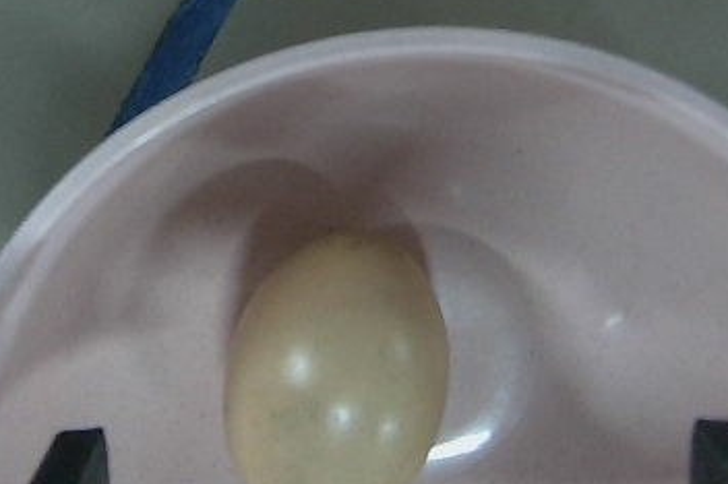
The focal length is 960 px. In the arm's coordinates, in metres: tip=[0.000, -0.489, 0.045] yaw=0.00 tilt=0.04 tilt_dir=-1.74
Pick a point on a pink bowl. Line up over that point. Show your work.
Pink bowl: pixel (640, 267)
Where the gripper would land: (387, 419)
Error right in the picture ≈ 0.049 m
Error up in the picture ≈ 0.023 m
Picture right, in the arm's axes = (cos(yaw), sin(yaw)) = (cos(0.00), sin(0.00)) = (1.000, 0.000)
Picture up, in the arm's axes = (-sin(yaw), cos(yaw)) = (0.000, 1.000)
Move = error right × picture right + error up × picture up = 0.049 × (1.000, 0.000) + 0.023 × (0.000, 1.000) = (0.049, 0.023) m
Goal = tip + move = (0.000, -0.489) + (0.049, 0.023) = (0.049, -0.466) m
Length of the move = √(0.049² + 0.023²) = 0.054 m
Lined up already (within 0.02 m)? 0.054 ≥ 0.02, so no
